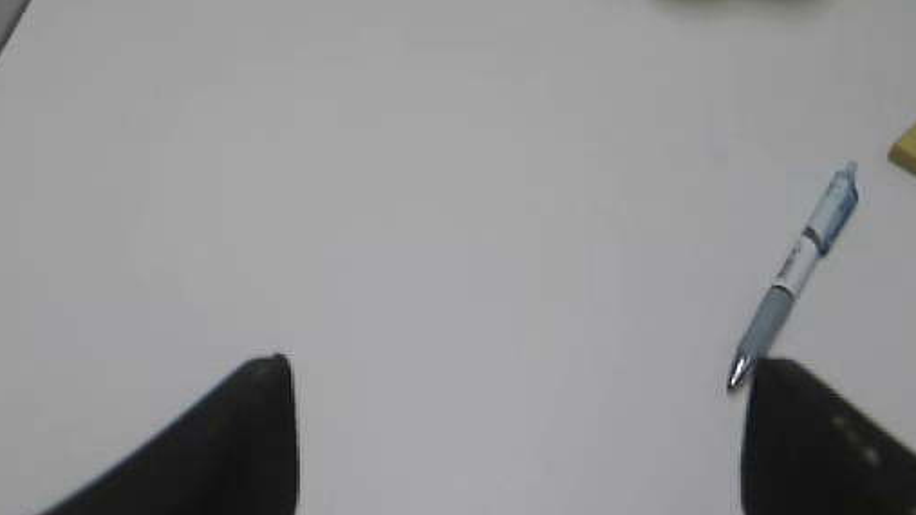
Estimate how far the blue pen sits to the left or right of the gripper tips. Measure in inches. Answer in a sentence.
Answer:
Measured left/right from the fingertips, the blue pen sits 5.2 in right.
How far away does the blue pen sit from the point where this was shot in inches? Answer in a sentence.
Answer:
The range from the camera to the blue pen is 16.2 in.
